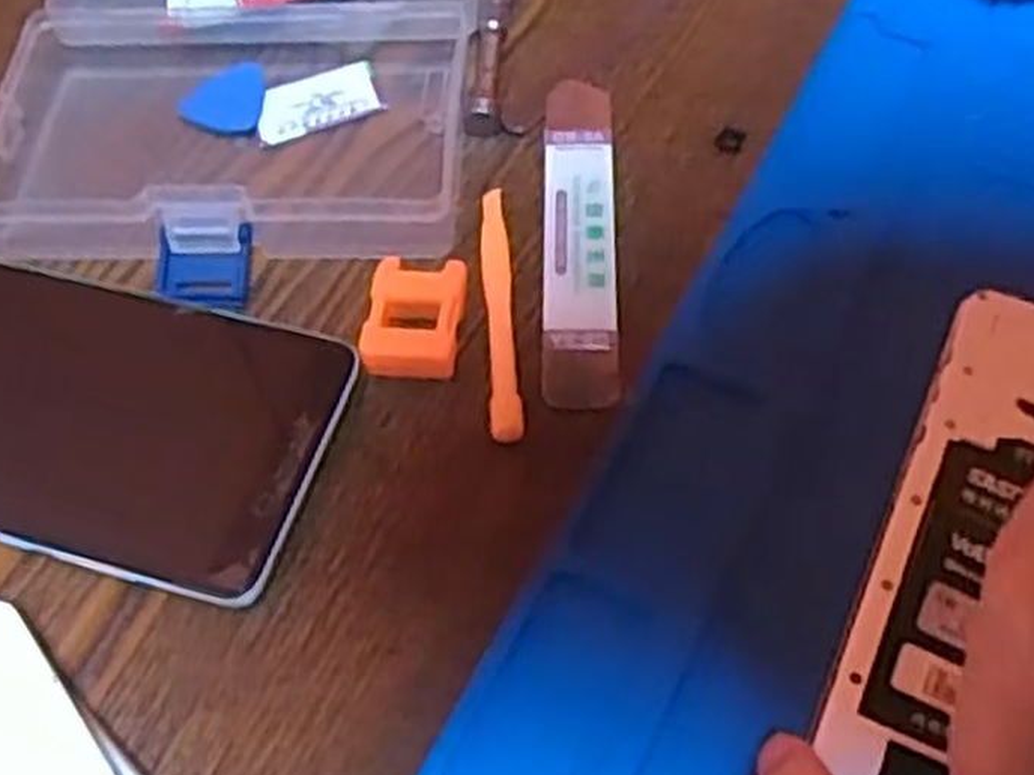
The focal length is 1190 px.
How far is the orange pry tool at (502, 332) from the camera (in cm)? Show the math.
Edges: (492, 189), (507, 445)
Actual span parallel to the image plane ≈ 7.1 cm
Apparent span = √((507 − 492)² + (445 − 189)²) = 256 px
Depth = focal length × actual span ÷ apparent span = 1190 × 7.1 ÷ 256 = 33.0 cm
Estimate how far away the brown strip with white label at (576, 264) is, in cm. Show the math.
Edges: (580, 81), (580, 411)
Actual span parallel to the image plane ≈ 9.6 cm
Apparent span = 411 − 81 = 330 px
Depth = focal length × actual span ÷ apparent span = 1190 × 9.6 ÷ 330 = 34.6 cm
